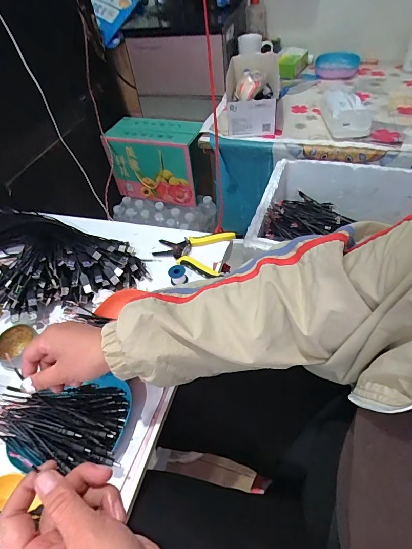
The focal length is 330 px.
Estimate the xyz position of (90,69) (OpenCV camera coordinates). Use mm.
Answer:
(-350, -624, 1007)

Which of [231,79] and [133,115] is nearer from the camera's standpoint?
[231,79]

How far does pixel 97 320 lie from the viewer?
50.4cm

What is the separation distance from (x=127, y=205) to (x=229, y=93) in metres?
0.53

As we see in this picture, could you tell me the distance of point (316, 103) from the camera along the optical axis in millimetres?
955

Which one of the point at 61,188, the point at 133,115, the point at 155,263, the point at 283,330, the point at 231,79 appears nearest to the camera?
the point at 283,330

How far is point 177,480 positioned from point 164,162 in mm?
910

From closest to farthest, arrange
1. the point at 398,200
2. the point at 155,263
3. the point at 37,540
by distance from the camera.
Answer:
the point at 37,540, the point at 155,263, the point at 398,200

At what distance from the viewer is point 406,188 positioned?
789mm

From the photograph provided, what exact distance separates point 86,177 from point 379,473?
1.02 m

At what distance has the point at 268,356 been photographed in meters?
0.34

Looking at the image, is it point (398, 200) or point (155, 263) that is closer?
point (155, 263)

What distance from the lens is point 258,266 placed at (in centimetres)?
37.1

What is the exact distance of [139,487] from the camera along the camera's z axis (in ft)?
1.25

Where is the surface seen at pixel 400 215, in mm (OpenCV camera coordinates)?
(488, -148, 831)

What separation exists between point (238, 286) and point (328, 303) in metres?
0.10

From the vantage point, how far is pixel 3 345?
51.6 cm

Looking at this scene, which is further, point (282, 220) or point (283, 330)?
point (282, 220)

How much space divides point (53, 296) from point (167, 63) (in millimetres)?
851

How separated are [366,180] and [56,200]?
2.861 feet

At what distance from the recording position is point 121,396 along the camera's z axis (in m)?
0.44

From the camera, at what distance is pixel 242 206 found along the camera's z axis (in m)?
0.99

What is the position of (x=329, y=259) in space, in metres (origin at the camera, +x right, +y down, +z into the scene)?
(0.115, -0.014, 0.309)
